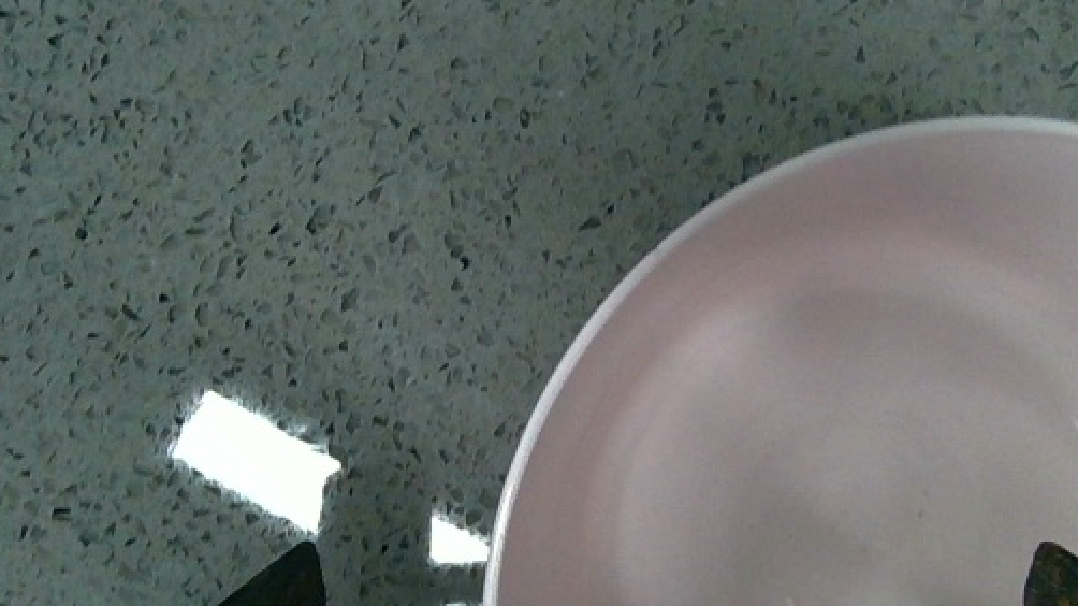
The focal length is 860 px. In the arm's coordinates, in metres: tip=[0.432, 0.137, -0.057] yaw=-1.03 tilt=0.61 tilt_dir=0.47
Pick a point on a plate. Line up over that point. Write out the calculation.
Plate: pixel (943, 347)
Where the gripper would land: (626, 532)
Error right in the image ≈ 0.051 m
Error up in the image ≈ 0.030 m
Image right, in the arm's axes = (cos(yaw), sin(yaw)) = (cos(-1.03), sin(-1.03)) = (0.515, -0.857)
Image up, in the arm's axes = (-sin(yaw), cos(yaw)) = (0.857, 0.515)
Move = error right * image right + error up * image up = 0.051 * (0.515, -0.857) + 0.030 * (0.857, 0.515) = (0.052, -0.028) m
Goal = tip + move = (0.432, 0.137) + (0.052, -0.028) = (0.484, 0.109) m
Length of the move = sqrt(0.052^2 + (-0.028)^2) = 0.059 m
Already lined up (within 0.02 m)? 0.059 >= 0.02, so no
